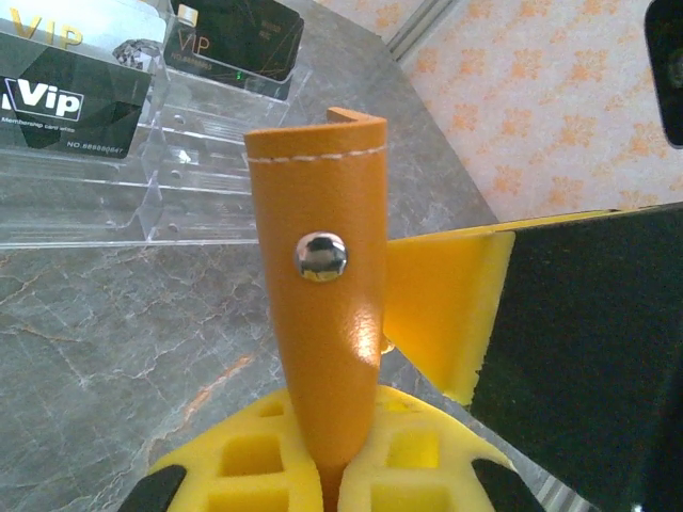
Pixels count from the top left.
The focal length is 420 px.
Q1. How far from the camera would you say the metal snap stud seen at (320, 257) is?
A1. approximately 5.3 cm

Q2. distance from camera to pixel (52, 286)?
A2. approximately 20.3 cm

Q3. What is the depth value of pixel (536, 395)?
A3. approximately 7.6 cm

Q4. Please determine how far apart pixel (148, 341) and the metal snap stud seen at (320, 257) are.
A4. approximately 19.7 cm

